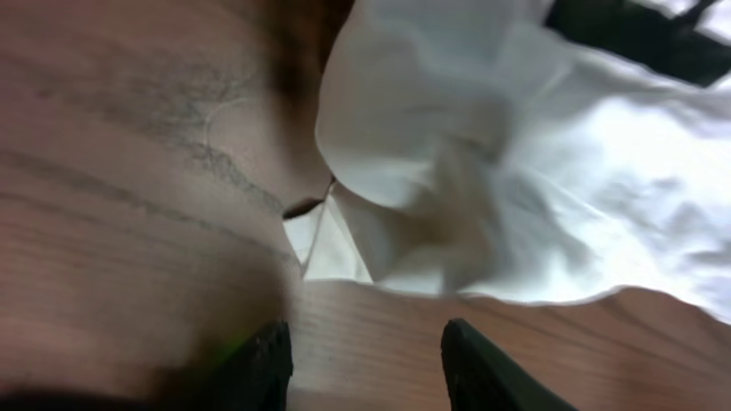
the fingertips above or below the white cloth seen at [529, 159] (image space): below
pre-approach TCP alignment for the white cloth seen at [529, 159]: right by 6.7cm / up by 2.3cm
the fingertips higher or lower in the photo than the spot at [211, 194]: lower
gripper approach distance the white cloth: 7.5cm
